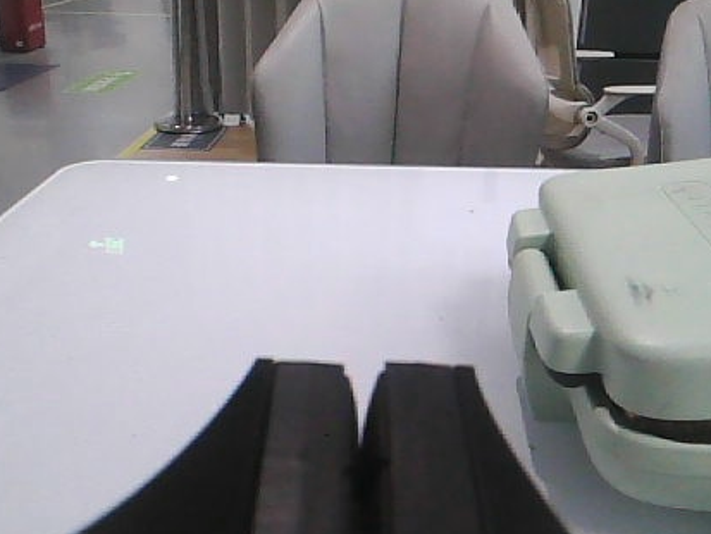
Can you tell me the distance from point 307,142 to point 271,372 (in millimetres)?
1380

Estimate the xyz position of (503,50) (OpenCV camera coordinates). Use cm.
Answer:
(24.8, -36.1, 139.7)

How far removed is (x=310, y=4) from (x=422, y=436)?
1.41 meters

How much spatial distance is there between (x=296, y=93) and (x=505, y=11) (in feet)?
1.25

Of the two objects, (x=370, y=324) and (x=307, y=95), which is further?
(x=307, y=95)

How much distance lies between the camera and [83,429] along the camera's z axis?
46.9 cm

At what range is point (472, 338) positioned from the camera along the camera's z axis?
0.57m

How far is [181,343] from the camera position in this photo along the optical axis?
0.56 m

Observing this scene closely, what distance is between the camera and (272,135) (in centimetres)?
141.9

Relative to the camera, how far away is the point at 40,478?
431 millimetres

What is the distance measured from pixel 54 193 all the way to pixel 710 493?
0.67 metres

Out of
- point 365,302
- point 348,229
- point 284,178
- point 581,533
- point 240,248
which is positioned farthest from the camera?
point 284,178

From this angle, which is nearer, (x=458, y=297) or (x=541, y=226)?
(x=541, y=226)

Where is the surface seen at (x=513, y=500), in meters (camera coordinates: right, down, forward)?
(0.016, 0.023, 0.086)

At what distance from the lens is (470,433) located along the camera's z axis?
98mm

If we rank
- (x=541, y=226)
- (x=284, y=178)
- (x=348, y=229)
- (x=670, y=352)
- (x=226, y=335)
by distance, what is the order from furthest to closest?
(x=284, y=178)
(x=348, y=229)
(x=226, y=335)
(x=541, y=226)
(x=670, y=352)

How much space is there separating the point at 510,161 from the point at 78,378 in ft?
3.33

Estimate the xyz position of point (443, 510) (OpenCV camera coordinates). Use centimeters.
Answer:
(0.9, 2.4, 8.3)

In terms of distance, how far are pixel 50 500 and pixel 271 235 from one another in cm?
36.3

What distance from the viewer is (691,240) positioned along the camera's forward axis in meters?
0.43

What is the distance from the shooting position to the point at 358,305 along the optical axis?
24.19 inches

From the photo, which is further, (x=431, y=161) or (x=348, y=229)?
(x=431, y=161)

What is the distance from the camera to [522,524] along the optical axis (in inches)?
3.25
